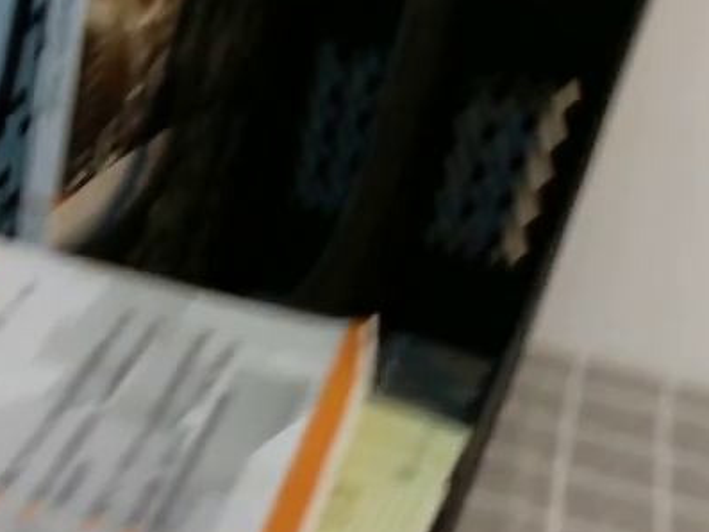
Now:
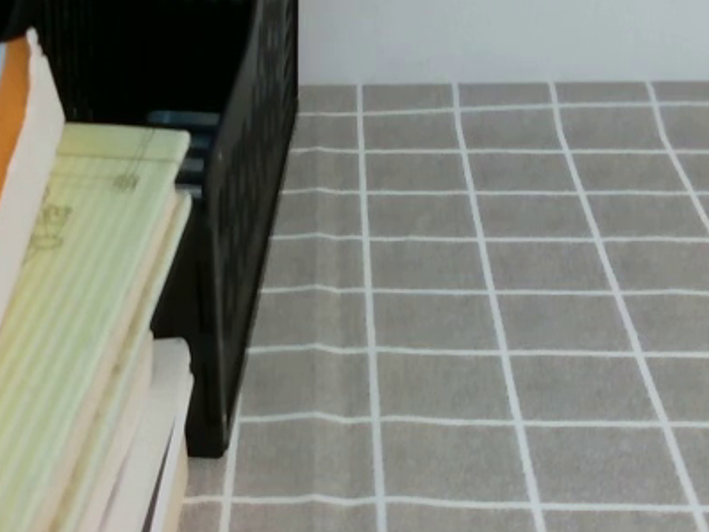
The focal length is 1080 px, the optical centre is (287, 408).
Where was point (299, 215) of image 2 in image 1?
[497, 480]
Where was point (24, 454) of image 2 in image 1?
out of view
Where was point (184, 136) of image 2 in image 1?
[461, 438]
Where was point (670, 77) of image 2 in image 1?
out of view
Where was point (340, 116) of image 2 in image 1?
[556, 382]
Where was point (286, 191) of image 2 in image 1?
[490, 454]
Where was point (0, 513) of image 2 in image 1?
out of view
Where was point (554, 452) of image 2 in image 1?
out of view
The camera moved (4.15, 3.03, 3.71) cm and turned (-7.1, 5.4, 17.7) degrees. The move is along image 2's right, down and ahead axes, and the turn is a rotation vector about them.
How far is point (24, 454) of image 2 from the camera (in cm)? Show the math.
In image 1: out of view, so can't triangulate
Estimated depth ≈ 18.6 cm
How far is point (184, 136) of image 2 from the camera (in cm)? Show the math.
In image 1: (461, 438)
Lens distortion: small
With the camera's turn undone = (461, 438) rotated by (7.1, -5.4, -17.7) degrees = (340, 268)
Shift in x = 340 − 184 = 156 px
Pixels from centre = 340 − 287 = 53 px
Depth = (focal length × move right − pixels from centre × move ahead) ÷ shift = (1080 × 4.15 − 53 × 3.71) ÷ 156 = (4482 − 196.63) ÷ 156 = 4285.37 ÷ 156 = 27.5 cm
